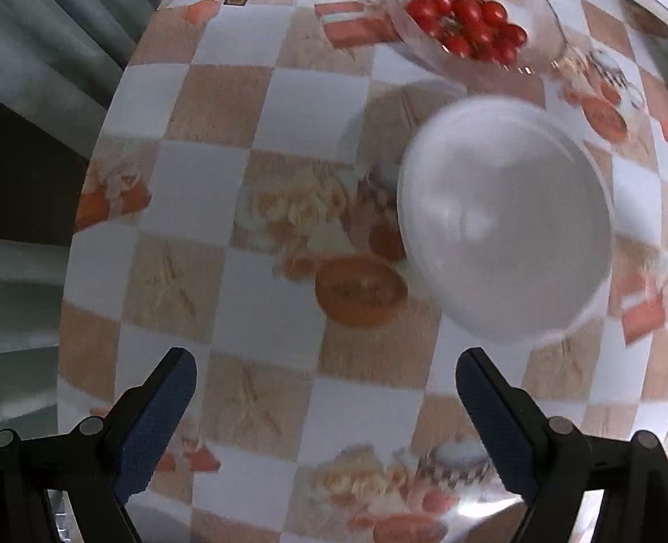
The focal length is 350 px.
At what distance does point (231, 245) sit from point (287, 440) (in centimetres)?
12.2

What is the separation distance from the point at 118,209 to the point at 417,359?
0.212 meters

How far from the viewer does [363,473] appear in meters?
0.194

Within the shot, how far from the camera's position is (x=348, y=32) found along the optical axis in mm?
209

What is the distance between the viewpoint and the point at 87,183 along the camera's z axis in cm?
20.4

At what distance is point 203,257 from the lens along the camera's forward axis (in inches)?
7.96

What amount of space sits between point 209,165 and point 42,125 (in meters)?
0.539

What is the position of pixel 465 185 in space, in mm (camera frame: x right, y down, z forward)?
(80, -52, 201)

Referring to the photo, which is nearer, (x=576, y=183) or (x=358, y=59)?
(x=576, y=183)

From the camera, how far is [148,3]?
1.673 feet

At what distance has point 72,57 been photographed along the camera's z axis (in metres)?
0.399

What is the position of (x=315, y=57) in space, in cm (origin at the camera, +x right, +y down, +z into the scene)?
(-1.2, -14.4, 20.8)

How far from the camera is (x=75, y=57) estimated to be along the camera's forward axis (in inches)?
15.92

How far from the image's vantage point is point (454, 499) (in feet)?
0.628

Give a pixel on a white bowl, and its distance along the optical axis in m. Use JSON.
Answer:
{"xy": [506, 221], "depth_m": 0.200}

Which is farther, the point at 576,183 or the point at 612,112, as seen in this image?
the point at 612,112

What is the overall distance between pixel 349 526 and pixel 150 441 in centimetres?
18.3
